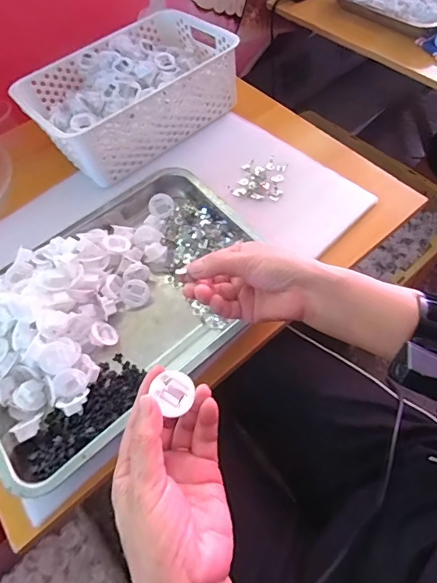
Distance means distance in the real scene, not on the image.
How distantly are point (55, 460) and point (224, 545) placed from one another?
23.6 cm

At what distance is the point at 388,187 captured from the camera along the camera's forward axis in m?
0.604

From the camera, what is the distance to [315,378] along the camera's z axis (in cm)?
53.2

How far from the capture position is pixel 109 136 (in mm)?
617

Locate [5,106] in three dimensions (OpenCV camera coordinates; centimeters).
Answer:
(-36.2, -31.9, 73.2)

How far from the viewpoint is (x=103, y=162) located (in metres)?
0.639

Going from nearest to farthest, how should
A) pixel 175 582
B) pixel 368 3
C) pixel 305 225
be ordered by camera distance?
pixel 175 582, pixel 305 225, pixel 368 3

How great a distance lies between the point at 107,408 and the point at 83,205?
12.64 inches

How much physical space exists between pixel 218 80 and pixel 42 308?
1.445 feet

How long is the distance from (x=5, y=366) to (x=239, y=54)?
0.836m

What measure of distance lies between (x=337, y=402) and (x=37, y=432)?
32.5 cm

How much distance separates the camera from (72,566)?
0.919m

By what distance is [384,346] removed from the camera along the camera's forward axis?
410mm

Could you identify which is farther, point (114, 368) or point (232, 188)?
point (232, 188)

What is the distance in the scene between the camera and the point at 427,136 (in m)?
0.980

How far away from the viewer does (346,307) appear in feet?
1.318

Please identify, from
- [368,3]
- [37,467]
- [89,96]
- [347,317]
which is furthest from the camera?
[368,3]

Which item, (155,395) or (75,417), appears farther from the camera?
(75,417)

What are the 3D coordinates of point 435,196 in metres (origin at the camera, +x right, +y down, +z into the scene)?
(0.465, -0.206, 0.884)

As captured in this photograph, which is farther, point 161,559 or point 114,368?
point 114,368

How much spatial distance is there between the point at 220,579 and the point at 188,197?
0.455 metres

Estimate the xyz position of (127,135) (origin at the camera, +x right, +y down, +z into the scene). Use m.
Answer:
(-0.134, -0.234, 0.632)

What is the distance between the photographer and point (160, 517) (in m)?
0.306
